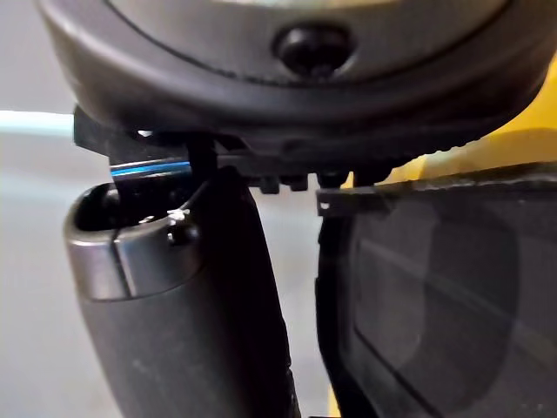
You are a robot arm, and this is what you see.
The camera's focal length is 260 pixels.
depth from camera for the point at x=385, y=133 Answer: 0.062 meters
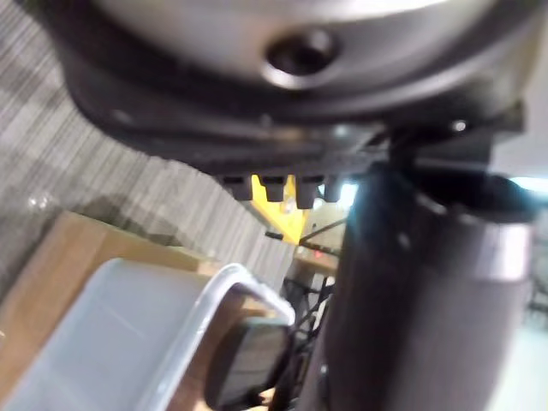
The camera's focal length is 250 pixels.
depth from camera for the point at x=531, y=259 Answer: 0.043 meters
